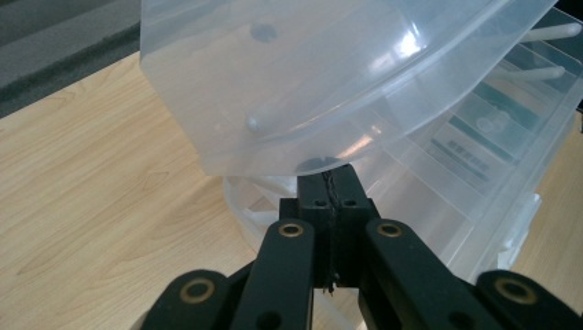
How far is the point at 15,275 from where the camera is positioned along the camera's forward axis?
270 millimetres

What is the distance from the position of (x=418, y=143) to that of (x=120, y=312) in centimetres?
36.9

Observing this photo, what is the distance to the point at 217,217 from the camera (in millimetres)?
314

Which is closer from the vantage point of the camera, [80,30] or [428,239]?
[428,239]

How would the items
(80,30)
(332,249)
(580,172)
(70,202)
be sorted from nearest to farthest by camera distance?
(332,249) < (70,202) < (580,172) < (80,30)

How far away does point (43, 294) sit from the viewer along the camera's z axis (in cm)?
26.5

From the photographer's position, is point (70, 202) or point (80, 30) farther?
point (80, 30)

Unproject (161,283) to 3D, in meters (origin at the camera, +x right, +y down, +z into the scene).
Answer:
(-0.122, 0.111, 0.279)

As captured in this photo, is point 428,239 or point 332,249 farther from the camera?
point 428,239

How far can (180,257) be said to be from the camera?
0.29m

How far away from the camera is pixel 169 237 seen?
300 mm

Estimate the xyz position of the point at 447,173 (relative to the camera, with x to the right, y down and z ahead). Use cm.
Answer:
(18.7, 1.0, 35.8)

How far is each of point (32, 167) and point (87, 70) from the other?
1118 millimetres

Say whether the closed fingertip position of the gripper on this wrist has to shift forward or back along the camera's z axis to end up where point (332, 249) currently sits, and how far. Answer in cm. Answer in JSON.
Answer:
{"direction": "back", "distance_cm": 3.0}

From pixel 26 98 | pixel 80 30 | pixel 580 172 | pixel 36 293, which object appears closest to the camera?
pixel 36 293

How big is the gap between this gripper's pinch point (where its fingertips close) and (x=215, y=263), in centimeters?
21.7

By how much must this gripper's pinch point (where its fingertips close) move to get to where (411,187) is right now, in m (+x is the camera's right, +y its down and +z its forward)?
(0.130, 0.019, 0.233)

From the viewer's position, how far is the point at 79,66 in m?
1.22

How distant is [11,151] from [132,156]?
0.422 feet

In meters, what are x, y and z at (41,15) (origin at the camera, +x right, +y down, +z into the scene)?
(-1.124, -0.673, 1.335)

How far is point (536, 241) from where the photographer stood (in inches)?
13.01

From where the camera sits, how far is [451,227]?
1.077ft

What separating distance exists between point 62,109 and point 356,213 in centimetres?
41.5

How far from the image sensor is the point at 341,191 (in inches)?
3.52

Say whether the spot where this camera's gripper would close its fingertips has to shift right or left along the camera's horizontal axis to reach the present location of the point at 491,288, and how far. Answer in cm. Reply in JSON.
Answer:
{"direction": "right", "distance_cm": 2.8}

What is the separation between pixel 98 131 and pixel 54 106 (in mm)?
70

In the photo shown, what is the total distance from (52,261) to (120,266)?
62 mm
